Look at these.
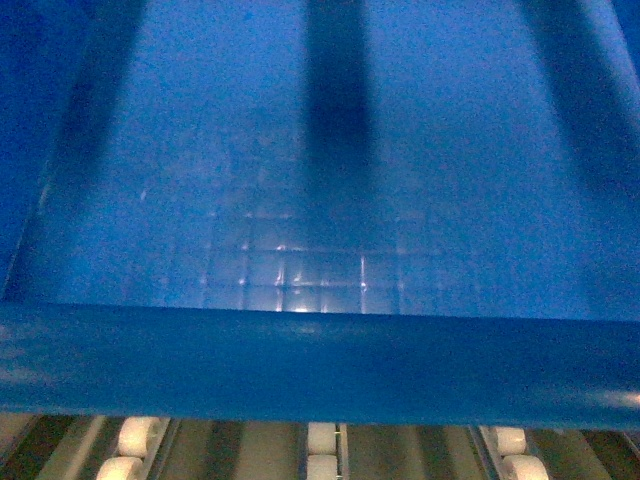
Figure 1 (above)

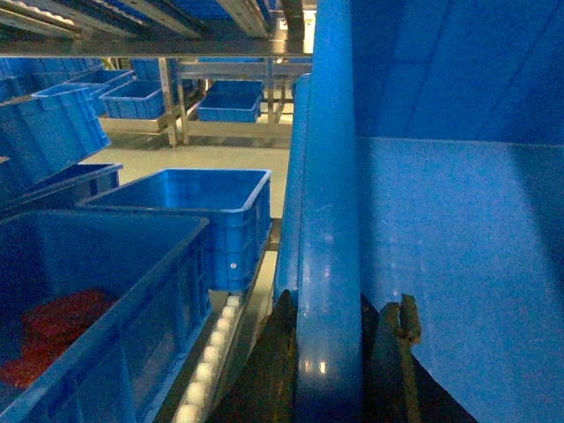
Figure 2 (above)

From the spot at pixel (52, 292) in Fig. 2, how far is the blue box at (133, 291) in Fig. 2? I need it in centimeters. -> 41.4
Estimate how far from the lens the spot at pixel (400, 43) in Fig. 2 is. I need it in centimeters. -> 22.5
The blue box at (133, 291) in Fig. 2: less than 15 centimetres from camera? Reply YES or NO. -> NO
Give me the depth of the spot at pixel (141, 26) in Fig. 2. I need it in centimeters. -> 84.1
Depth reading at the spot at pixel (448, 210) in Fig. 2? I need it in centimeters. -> 27.5
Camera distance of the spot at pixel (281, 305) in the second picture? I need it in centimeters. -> 8.2
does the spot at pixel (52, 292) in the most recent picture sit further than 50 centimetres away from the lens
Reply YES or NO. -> YES
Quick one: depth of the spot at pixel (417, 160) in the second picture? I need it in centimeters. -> 29.5
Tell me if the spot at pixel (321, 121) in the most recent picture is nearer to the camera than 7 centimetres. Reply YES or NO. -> NO
